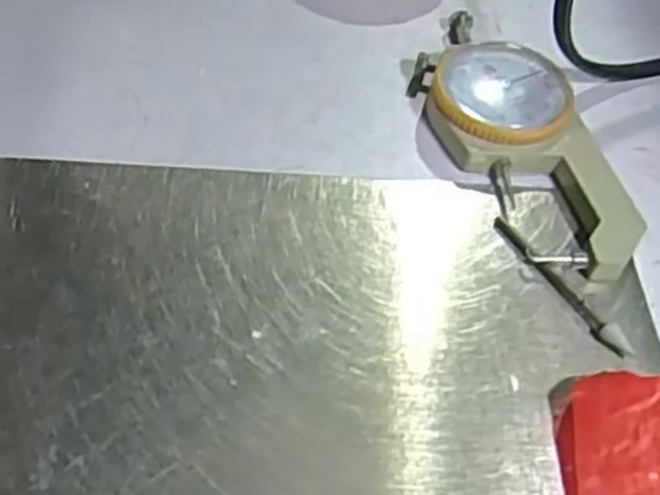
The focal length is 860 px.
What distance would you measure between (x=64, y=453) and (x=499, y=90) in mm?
144

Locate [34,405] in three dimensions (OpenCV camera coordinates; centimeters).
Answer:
(-6.1, 3.2, 17.4)

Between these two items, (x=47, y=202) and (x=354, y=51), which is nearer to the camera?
(x=47, y=202)

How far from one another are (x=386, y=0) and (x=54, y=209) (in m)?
0.125

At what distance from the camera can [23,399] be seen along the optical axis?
0.175 meters

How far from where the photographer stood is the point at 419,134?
237 millimetres

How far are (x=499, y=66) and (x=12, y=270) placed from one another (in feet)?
0.456

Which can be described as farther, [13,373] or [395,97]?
[395,97]

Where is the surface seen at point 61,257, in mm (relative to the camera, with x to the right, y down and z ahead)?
(-63, 2, 197)

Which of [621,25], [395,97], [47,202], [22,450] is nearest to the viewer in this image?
[22,450]

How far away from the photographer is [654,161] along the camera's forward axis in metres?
0.241

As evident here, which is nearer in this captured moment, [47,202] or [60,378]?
[60,378]

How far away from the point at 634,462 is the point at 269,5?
166 mm

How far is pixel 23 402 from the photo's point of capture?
174mm

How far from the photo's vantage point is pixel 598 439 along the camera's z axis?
0.586ft

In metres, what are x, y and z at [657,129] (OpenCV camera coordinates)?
(0.093, -0.034, 0.248)

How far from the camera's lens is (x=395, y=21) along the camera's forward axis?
0.864ft

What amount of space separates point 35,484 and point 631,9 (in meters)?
0.225

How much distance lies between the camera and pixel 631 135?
24.6 cm

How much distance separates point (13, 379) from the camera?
6.97 inches

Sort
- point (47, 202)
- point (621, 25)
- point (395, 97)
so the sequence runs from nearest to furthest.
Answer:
point (47, 202)
point (395, 97)
point (621, 25)

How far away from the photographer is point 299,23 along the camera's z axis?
0.260m
